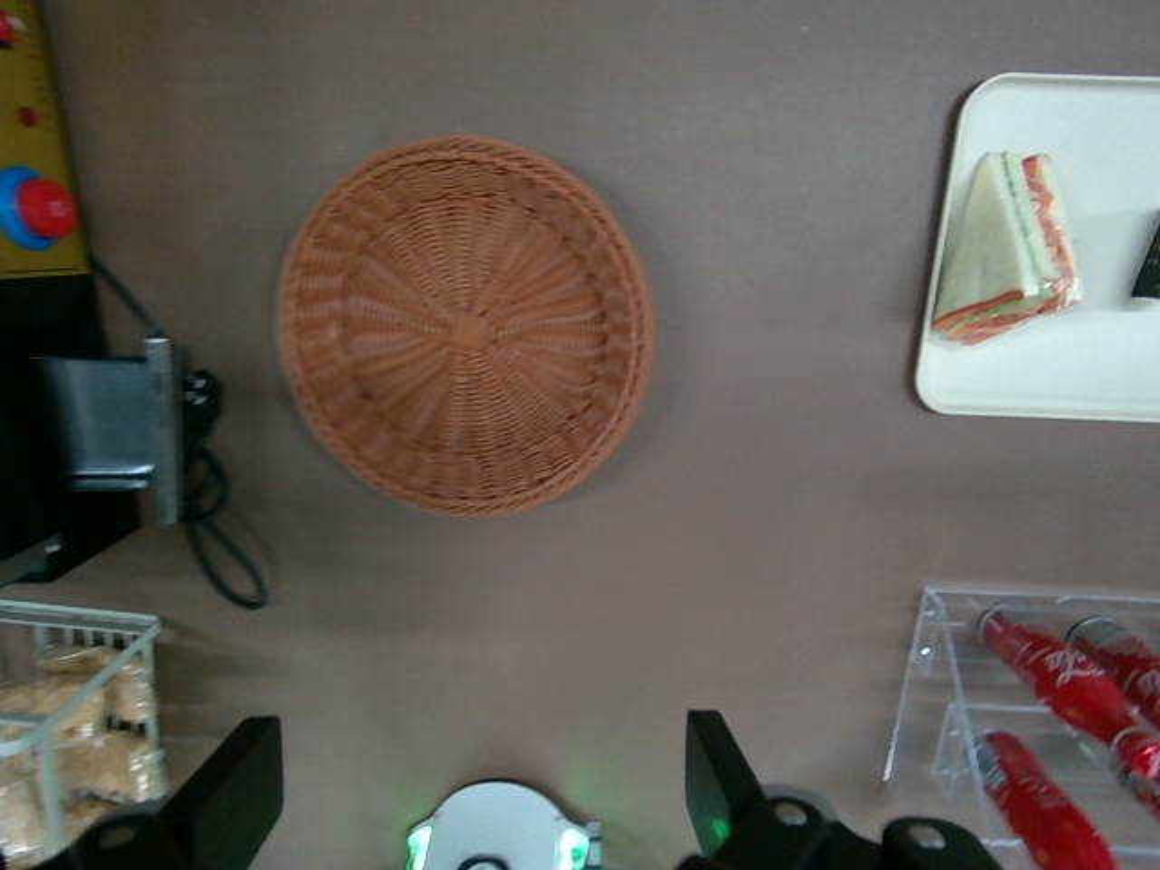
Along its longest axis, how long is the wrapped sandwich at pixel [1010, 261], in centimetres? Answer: 13.9
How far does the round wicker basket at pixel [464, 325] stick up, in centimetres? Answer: 5.5
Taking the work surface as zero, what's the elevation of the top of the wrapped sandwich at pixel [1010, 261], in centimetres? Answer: 10.3
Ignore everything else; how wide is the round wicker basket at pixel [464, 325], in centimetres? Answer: 29.1
